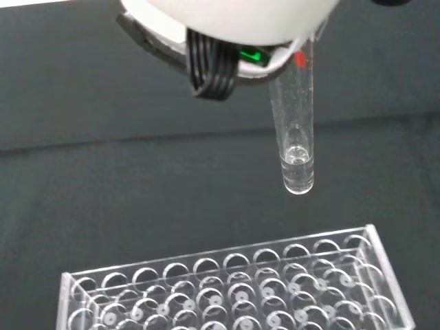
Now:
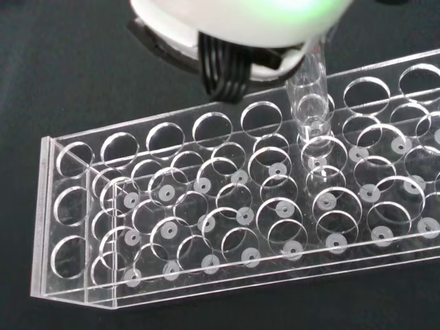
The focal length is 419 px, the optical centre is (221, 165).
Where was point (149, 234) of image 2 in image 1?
out of view
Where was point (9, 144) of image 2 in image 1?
[16, 266]
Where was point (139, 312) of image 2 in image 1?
out of view
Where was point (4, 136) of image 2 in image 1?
[13, 260]
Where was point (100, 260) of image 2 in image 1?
out of view
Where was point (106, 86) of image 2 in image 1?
[98, 227]
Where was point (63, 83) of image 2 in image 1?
[65, 222]
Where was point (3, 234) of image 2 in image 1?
out of view
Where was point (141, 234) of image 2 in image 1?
out of view
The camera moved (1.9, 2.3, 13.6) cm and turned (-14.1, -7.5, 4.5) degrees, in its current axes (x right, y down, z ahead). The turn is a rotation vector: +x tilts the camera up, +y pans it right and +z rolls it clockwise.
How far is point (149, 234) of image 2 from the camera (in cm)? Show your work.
In image 1: out of view, so can't triangulate
Depth ~ 25.8 cm
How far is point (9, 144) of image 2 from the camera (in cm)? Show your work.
In image 1: (16, 266)
Lens distortion: small
Without the rotation = (16, 266) rotated by (14.1, 7.5, -4.5) degrees = (89, 171)
Parallax in x = 89 - 9 = 80 px
Pixels from centre = 89 - 221 = -132 px
Depth = (focal length * move right - pixels from centre * move ahead) / parallax = (419 * 1.9 - (-132) * 13.6) / 80 = (796.1 - (-1795.2)) / 80 = 2591.3 / 80 = 32.4 cm
